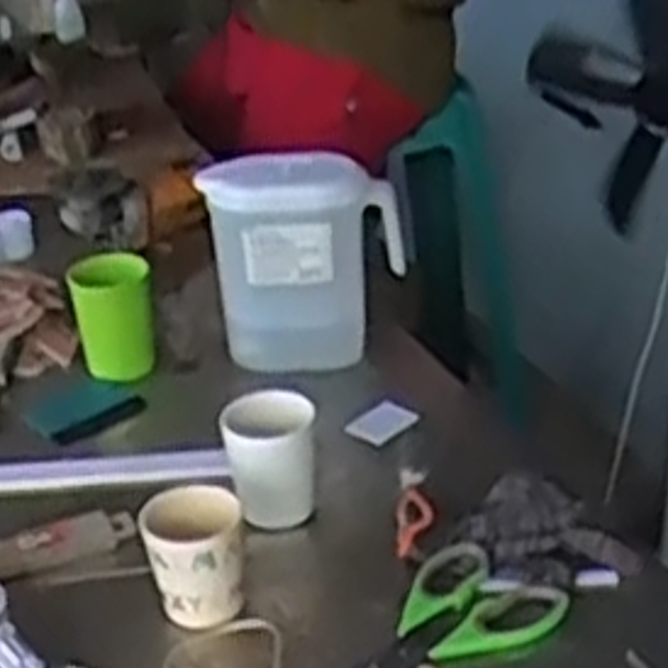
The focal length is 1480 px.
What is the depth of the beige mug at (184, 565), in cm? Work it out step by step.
Endpoints: (191, 484), (191, 629)
True span ≈ 10.9 cm
Apparent span = 629 - 484 = 145 px
Depth = focal length * true span / apparent span = 1480 * 10.9 / 145 = 111.3 cm
